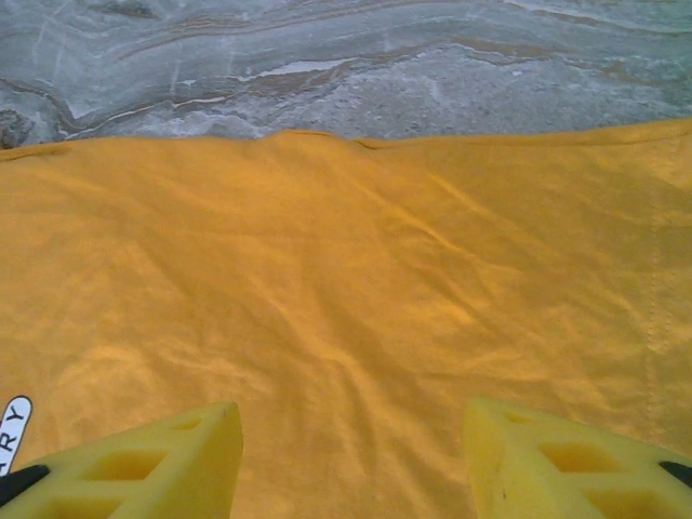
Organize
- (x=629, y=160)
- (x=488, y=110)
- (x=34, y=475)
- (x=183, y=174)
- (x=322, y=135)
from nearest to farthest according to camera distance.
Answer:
1. (x=34, y=475)
2. (x=629, y=160)
3. (x=488, y=110)
4. (x=322, y=135)
5. (x=183, y=174)

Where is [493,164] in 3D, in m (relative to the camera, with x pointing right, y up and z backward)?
(0.067, 0.044, -0.194)

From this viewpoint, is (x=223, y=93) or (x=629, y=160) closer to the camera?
(x=629, y=160)

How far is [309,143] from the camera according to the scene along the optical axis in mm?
226

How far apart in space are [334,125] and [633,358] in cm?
17.3

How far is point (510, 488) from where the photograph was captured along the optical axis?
68 millimetres

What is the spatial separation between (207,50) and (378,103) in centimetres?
12.2

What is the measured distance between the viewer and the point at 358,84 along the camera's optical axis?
225 millimetres

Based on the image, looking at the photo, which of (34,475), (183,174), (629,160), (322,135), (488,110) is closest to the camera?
(34,475)

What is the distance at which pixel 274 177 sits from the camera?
0.228 meters

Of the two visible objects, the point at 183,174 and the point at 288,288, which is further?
the point at 183,174

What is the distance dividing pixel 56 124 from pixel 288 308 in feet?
0.720

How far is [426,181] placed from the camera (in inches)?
7.93

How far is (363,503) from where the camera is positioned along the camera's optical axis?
0.598 feet

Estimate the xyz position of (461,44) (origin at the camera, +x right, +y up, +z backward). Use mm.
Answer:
(57, 109, -212)

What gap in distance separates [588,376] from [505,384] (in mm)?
32

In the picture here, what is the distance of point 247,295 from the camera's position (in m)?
0.218

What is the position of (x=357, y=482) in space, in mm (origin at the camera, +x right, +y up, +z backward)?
(4, -98, -185)

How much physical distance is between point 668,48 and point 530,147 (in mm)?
72

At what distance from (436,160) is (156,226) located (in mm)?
161

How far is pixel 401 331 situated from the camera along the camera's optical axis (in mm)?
192

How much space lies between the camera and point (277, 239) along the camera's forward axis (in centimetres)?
22.0

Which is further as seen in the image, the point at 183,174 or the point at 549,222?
the point at 183,174
